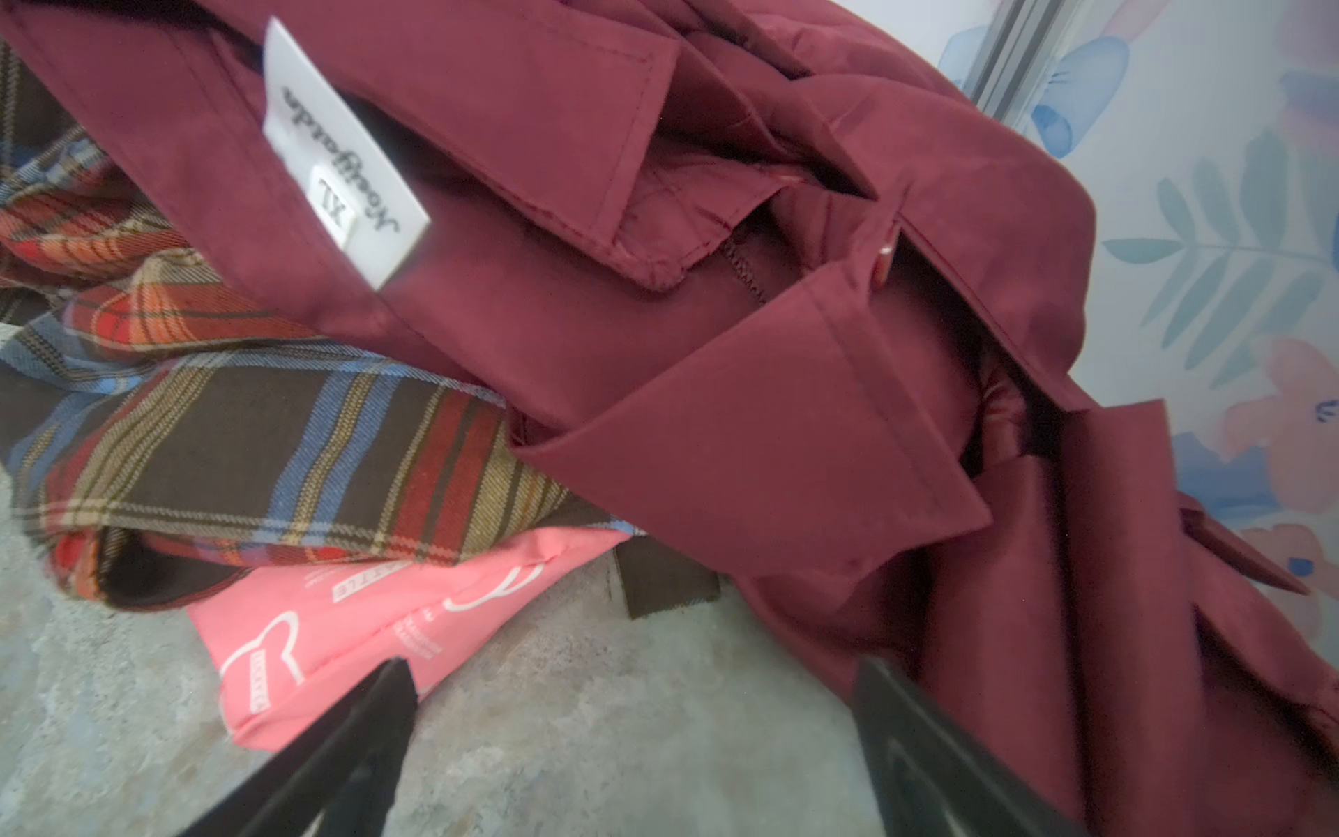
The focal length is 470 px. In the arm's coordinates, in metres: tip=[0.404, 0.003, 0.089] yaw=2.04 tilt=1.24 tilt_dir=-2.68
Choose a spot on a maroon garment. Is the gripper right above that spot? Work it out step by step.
Maroon garment: pixel (746, 396)
Going straight down, the gripper lands at: (622, 766)
Offset right in the picture ≈ 0.020 m
Offset up in the picture ≈ 0.030 m
Picture right, in the arm's axes = (cos(yaw), sin(yaw)) = (cos(2.04), sin(2.04)) = (-0.452, 0.892)
Picture up, in the arm's axes = (-sin(yaw), cos(yaw)) = (-0.892, -0.452)
Move = offset right × picture right + offset up × picture up = 0.020 × (-0.452, 0.892) + 0.030 × (-0.892, -0.452) = (-0.036, 0.004) m
Target = tip + move = (0.404, 0.003) + (-0.036, 0.004) = (0.368, 0.007) m
Distance to move = √((-0.036)² + 0.004²) = 0.036 m
Lined up (within 0.02 m)? 0.036 ≥ 0.02, so no
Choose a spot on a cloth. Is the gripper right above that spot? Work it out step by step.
Cloth: pixel (300, 629)
Going straight down, the gripper lands at: (622, 766)
Offset right in the picture ≈ -0.086 m
Offset up in the picture ≈ 0.021 m
Picture right, in the arm's axes = (cos(yaw), sin(yaw)) = (cos(2.04), sin(2.04)) = (-0.452, 0.892)
Picture up, in the arm's axes = (-sin(yaw), cos(yaw)) = (-0.892, -0.452)
Move = offset right × picture right + offset up × picture up = -0.086 × (-0.452, 0.892) + 0.021 × (-0.892, -0.452) = (0.020, -0.086) m
Target = tip + move = (0.404, 0.003) + (0.020, -0.086) = (0.424, -0.083) m
Distance to move = √(0.020² + (-0.086)²) = 0.088 m
Lined up (within 0.02 m)? 0.088 ≥ 0.02, so no
